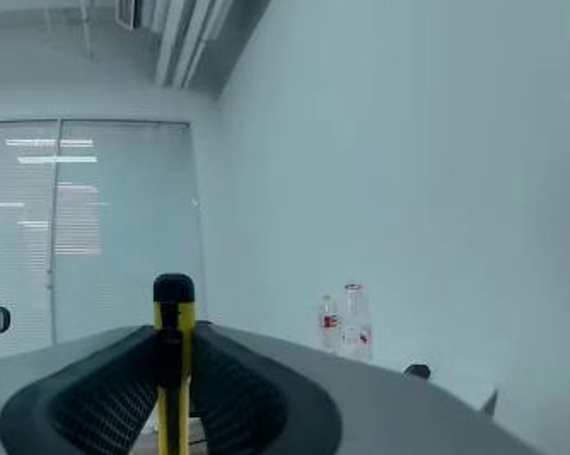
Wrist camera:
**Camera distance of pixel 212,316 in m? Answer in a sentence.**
It's roughly 1.86 m from the lens.

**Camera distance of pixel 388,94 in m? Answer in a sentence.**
It's roughly 0.88 m from the lens.

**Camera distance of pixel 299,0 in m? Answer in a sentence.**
It's roughly 1.14 m from the lens.

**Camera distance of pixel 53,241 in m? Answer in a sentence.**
It's roughly 1.31 m from the lens.

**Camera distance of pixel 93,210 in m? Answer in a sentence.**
It's roughly 1.50 m from the lens.

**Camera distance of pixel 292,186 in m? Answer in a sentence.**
It's roughly 1.39 m from the lens.

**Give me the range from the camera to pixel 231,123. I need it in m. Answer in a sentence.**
The depth is 1.99 m.

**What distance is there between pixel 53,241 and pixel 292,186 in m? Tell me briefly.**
Looks like 1.66 m.

